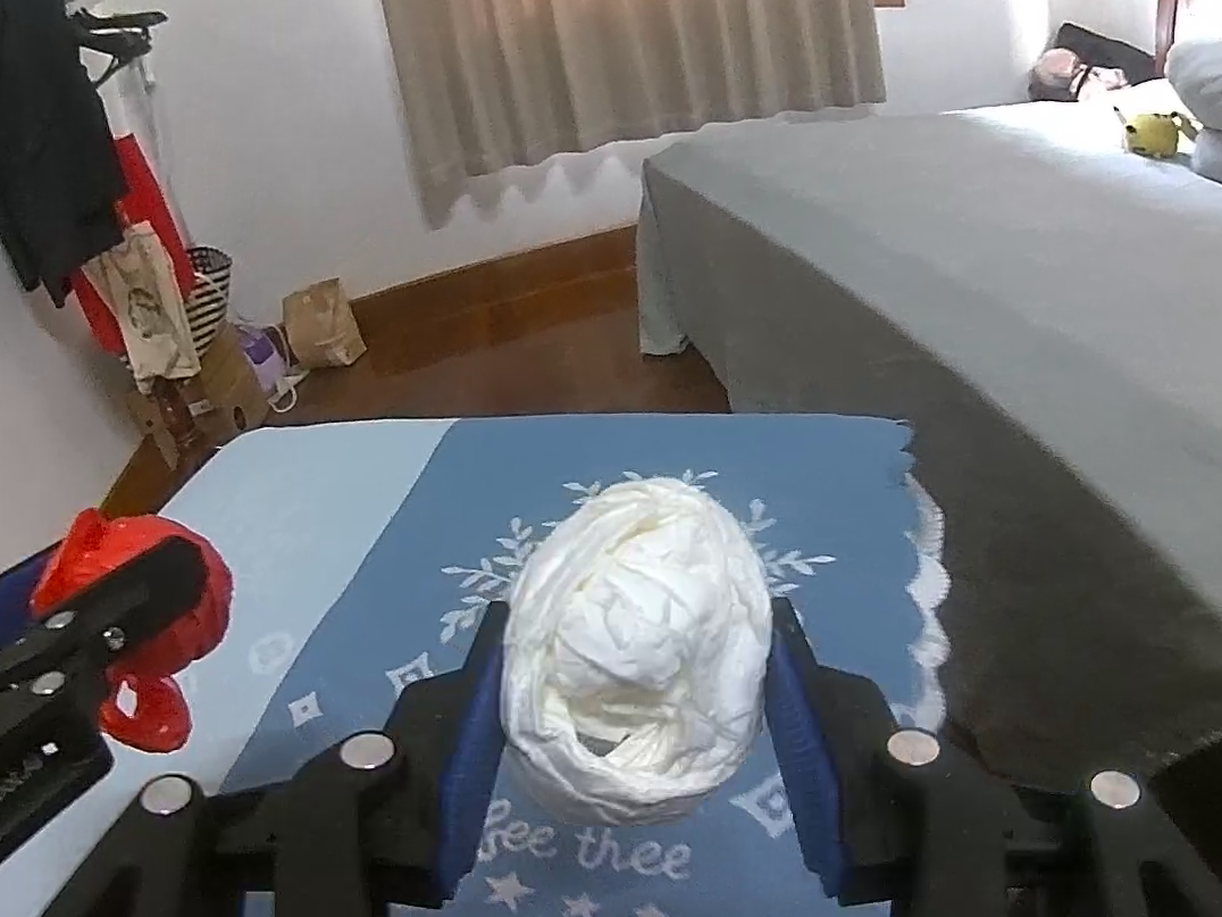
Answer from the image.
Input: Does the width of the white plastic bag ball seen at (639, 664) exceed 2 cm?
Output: Yes
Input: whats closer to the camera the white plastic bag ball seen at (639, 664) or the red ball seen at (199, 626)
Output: The white plastic bag ball
